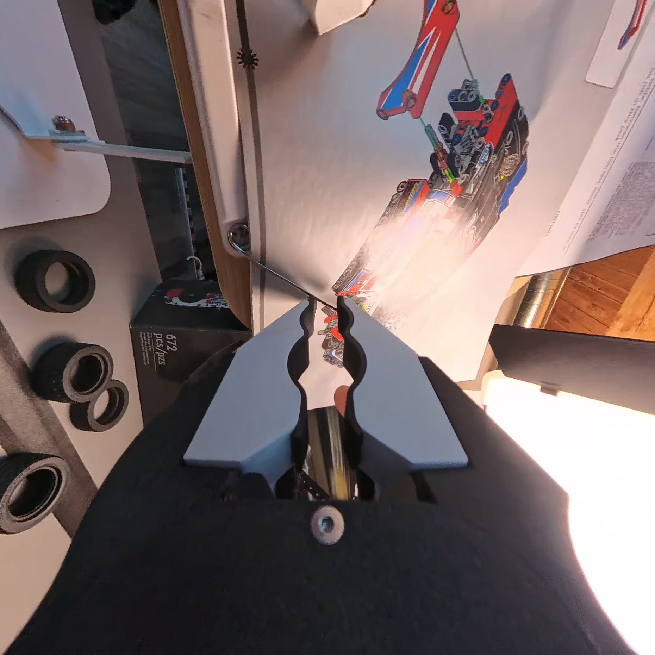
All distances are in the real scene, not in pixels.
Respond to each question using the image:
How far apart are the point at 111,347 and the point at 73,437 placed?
75 millimetres

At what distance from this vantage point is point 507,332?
0.978 ft

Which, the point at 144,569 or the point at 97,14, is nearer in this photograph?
the point at 144,569

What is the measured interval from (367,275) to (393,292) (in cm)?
2.3

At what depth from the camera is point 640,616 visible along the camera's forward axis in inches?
9.33

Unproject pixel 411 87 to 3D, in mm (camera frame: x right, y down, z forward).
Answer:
(29, -84, 98)

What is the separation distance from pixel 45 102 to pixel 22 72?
1.5cm

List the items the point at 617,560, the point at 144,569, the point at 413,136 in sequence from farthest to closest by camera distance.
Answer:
1. the point at 617,560
2. the point at 413,136
3. the point at 144,569

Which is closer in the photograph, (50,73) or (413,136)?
(413,136)

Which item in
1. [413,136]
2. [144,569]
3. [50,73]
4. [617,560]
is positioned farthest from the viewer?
[617,560]

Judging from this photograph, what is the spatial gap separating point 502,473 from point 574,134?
0.17 meters

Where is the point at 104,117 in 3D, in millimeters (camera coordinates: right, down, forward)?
(-179, -169, 229)

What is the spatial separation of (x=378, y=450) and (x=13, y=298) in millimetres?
240

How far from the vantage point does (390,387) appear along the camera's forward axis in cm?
8.2

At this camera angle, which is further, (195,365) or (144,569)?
(195,365)

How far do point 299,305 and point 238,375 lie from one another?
0.04 m

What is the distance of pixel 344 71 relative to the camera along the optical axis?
8.9 centimetres

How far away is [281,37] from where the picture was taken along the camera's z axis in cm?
8.2

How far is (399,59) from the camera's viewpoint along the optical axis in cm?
9.3

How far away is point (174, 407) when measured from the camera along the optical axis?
7.6 centimetres

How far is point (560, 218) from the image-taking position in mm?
174

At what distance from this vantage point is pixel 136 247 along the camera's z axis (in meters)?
0.27

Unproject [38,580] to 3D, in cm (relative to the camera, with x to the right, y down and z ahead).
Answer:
(-20.8, 18.2, 20.6)
